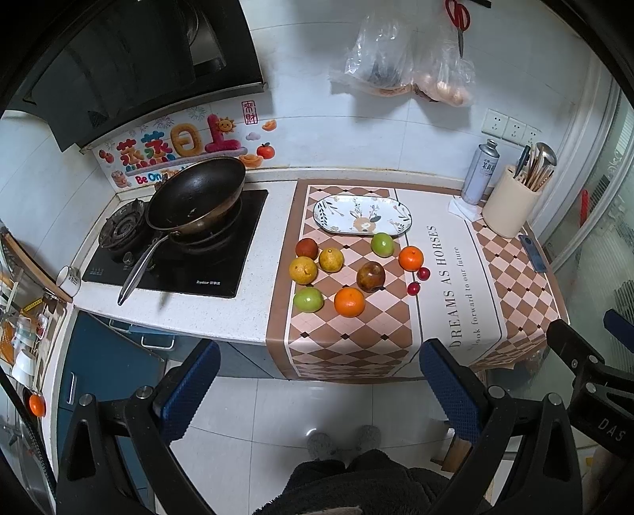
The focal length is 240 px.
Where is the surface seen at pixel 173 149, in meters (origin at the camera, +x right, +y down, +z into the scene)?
(-0.535, -0.441, 0.699)

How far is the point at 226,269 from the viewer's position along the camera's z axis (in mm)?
599

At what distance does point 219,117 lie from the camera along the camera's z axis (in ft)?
2.025

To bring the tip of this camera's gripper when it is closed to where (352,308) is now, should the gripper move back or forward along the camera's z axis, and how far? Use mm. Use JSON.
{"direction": "forward", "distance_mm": 358}

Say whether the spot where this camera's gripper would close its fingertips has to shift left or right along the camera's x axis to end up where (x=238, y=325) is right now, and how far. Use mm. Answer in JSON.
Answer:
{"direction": "left", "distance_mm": 180}

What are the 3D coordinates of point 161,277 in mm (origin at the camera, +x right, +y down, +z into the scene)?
(-453, 24, 593)

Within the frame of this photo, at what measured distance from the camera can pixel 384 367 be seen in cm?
58.0

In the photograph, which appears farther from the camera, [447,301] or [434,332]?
[447,301]

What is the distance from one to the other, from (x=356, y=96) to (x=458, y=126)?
33.8 centimetres

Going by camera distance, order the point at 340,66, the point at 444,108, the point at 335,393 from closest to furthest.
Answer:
the point at 340,66 < the point at 444,108 < the point at 335,393

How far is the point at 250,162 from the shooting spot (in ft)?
2.532

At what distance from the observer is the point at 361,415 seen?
1028mm

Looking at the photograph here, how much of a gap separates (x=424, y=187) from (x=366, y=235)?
0.347 meters

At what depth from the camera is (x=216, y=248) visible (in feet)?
2.096

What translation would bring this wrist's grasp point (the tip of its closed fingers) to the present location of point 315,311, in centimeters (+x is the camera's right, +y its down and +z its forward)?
(-0.7, 5.9, 39.7)

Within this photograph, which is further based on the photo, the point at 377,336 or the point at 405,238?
the point at 405,238

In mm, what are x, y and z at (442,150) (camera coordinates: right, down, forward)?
(414, -397, 672)

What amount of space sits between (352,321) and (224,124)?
2.301 ft

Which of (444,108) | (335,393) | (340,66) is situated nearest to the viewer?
(340,66)

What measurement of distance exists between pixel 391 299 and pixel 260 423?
0.974 m

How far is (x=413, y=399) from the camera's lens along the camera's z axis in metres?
1.052

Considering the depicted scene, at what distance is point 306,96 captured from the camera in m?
0.569

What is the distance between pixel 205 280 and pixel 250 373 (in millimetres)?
528

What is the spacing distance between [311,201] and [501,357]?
0.794 meters

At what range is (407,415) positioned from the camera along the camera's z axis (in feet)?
3.301

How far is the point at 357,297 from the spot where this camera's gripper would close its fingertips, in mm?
372

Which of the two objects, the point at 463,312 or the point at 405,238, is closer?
the point at 463,312
